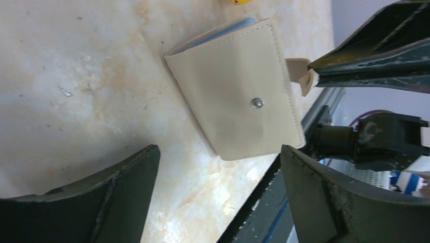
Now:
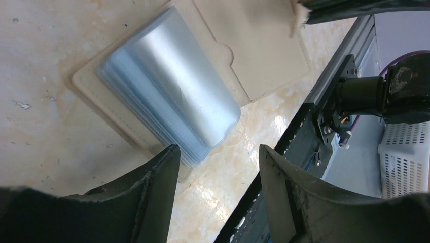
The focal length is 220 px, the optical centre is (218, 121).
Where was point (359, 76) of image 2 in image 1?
[332, 125]
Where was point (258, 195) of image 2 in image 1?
[244, 223]
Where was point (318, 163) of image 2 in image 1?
hidden
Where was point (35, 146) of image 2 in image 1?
[65, 133]
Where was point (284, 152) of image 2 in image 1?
[270, 183]
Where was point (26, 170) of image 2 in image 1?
[51, 156]
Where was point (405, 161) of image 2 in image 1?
hidden
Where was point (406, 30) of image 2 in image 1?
[368, 93]
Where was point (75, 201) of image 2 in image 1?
on the gripper
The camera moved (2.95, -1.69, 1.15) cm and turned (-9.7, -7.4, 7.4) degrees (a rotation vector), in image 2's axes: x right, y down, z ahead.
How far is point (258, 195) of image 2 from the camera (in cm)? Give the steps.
Same point in image 1: (244, 223)
Lens distortion: small
Without the rotation = (244, 223) rotated by (9.7, 7.4, -7.4) degrees = (281, 177)
Disparity in x = 281 - 258 = 23 px
Pixels from centre = 281 - 218 = 63 px
Depth = (focal length × move right - pixels from centre × move ahead) / disparity = (220 × 2.95 - 63 × 1.15) / 23 = (649 - 72.45) / 23 = 576.55 / 23 = 25.1 cm
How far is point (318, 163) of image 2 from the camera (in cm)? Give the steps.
Same point in image 1: hidden, so can't triangulate
Estimated depth ≈ 33.5 cm
